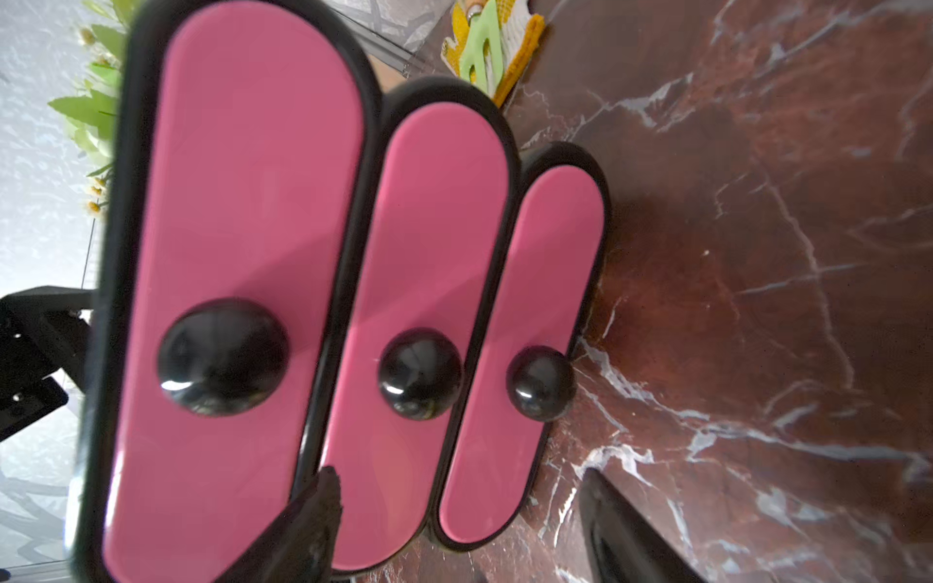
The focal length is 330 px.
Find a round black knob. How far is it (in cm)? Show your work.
Pixel: (419, 373)
Opposite edges: (377, 374), (461, 374)
Span in the image = 461 − 377 = 84 px
Physical span ≈ 3.0 cm
Depth = focal length × physical span ÷ span in the image = 330 × 3.0 ÷ 84 = 11.8 cm
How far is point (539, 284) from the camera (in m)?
0.148
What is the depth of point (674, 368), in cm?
13.1
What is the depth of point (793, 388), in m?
0.101
